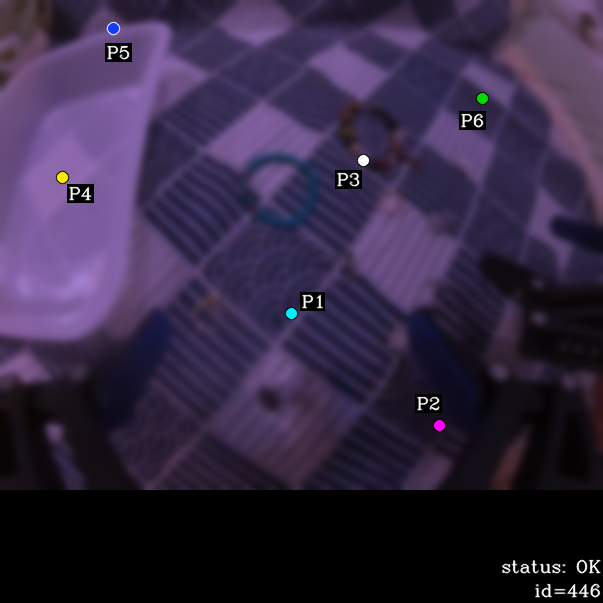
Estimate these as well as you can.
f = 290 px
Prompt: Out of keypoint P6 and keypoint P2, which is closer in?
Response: keypoint P2

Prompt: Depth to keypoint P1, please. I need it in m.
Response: 0.191

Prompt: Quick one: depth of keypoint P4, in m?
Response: 0.202

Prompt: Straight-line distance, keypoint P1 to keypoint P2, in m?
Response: 0.143

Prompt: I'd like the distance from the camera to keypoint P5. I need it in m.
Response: 0.242

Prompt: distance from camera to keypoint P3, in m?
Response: 0.236

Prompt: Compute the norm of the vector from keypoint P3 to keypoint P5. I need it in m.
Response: 0.358

